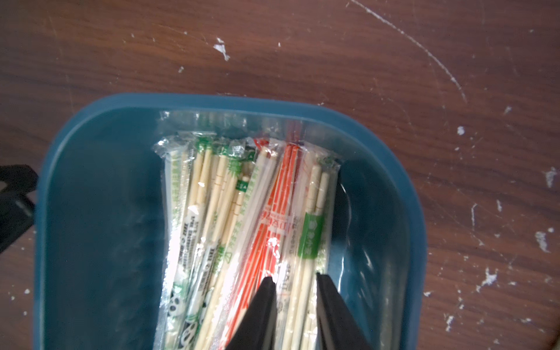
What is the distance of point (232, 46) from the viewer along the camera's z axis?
0.157m

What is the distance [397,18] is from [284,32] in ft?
0.268

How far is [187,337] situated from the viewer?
0.422 feet

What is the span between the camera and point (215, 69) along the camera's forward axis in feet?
0.518

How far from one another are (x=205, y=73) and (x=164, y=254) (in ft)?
0.440

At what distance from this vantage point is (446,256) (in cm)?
13.4

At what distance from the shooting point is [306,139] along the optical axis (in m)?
0.111

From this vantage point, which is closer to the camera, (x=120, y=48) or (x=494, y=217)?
(x=494, y=217)

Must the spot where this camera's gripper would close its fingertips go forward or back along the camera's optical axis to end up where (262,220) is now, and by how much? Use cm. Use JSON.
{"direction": "forward", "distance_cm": 3.2}

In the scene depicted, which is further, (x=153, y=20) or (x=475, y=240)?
(x=153, y=20)

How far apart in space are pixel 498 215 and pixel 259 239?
158mm

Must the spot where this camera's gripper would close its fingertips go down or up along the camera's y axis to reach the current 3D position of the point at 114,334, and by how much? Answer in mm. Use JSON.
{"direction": "down", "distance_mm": 40}

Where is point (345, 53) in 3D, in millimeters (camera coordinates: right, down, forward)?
(45, -85, 145)

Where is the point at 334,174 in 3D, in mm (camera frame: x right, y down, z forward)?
(33, -2, 129)

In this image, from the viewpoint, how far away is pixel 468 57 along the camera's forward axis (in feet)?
0.443

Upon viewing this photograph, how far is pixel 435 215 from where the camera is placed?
0.135 meters

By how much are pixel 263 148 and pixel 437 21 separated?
14.8 cm

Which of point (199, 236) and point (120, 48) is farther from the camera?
point (120, 48)

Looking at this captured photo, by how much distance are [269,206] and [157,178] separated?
0.274 feet

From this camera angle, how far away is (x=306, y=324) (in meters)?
0.132

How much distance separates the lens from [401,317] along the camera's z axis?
0.081 meters

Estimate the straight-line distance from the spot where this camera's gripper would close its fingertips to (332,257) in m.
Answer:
0.054

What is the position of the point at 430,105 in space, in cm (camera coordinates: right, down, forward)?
(10.2, -4.6, 13.7)

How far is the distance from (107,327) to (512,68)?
0.987 ft

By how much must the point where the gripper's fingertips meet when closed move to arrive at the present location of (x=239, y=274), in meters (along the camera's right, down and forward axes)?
(-0.035, 0.008, 0.032)
